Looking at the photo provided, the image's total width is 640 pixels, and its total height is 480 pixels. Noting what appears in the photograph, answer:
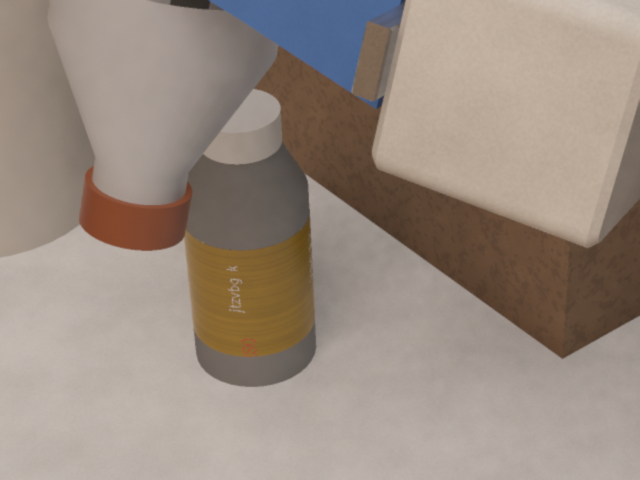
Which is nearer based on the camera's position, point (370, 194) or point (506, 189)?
point (506, 189)

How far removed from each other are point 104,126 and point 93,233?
3.5cm

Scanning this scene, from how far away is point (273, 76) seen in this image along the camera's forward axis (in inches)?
29.52

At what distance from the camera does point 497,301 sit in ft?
2.206

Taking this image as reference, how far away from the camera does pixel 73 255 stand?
717mm

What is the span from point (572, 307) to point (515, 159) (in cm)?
29.9

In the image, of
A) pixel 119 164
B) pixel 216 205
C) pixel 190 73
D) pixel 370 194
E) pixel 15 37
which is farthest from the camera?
pixel 370 194

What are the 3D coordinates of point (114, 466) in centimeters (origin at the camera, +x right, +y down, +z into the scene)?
(-7.4, 8.2, 61.2)

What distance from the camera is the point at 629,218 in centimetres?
63.5

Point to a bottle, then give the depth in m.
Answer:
(251, 252), 0.607 m

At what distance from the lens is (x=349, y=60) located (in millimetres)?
377

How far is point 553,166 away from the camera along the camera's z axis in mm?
345

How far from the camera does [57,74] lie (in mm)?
670

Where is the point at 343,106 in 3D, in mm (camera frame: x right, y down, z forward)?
(10, -56, 711)

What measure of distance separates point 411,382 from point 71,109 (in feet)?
0.585

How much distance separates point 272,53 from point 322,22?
0.217 ft

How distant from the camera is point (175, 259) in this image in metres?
0.712

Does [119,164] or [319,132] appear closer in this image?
[119,164]
